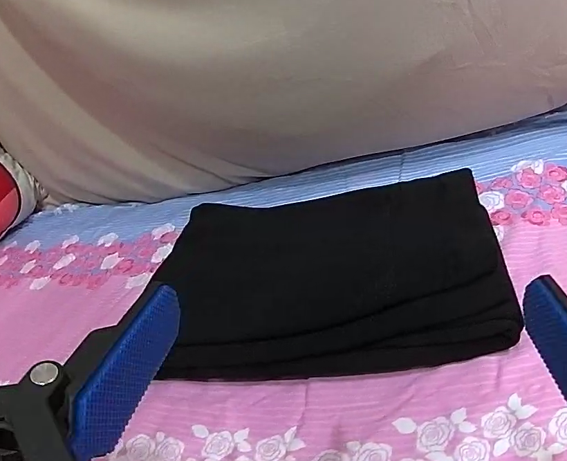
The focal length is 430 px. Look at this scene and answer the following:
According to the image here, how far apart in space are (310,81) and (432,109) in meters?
0.141

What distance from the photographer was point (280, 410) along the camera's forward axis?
285 mm

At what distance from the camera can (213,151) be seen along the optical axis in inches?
21.39

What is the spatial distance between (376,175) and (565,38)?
27.6 cm

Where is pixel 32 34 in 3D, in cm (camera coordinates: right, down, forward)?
(-36.3, -24.8, 48.0)

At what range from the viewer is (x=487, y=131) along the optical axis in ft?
1.573

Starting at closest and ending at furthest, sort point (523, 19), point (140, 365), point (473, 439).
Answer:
point (140, 365), point (473, 439), point (523, 19)

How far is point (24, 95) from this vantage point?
57.9cm

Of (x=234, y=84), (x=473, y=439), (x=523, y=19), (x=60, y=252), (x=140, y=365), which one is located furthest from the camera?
(x=60, y=252)

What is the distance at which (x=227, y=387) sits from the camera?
0.316m

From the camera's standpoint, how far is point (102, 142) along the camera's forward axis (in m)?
0.589

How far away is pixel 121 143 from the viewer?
1.911ft

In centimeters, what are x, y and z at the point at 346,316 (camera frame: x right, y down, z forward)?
(4.4, 6.3, 30.5)

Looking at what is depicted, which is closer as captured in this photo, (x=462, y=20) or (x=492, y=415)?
(x=492, y=415)

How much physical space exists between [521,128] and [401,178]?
17.3 centimetres

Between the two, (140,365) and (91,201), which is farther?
(91,201)

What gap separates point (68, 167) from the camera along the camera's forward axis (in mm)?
648

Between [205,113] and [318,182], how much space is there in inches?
6.30

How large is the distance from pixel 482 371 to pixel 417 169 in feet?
0.908

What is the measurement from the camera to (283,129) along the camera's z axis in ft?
1.610

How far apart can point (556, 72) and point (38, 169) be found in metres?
0.821

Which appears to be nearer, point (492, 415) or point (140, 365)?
point (140, 365)

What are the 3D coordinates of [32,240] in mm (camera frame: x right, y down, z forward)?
(-442, 35, 665)
